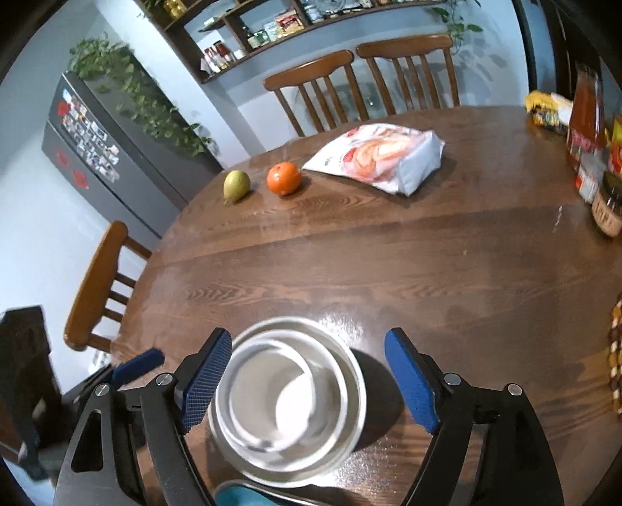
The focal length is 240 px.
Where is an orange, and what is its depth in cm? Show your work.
Position in the image: (283, 176)
Edges: (271, 191), (296, 166)
Size in pixels = √((296 − 271)² + (191 − 166)²) = 35 px
Physical size ≈ 5.8 cm
Depth = focal length × physical size / size in pixels = 240 × 5.8 / 35 = 39.8 cm
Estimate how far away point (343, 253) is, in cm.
28.2
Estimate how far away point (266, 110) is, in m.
1.18
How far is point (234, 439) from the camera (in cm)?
14.4
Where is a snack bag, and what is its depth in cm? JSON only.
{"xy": [392, 159], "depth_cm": 25.3}
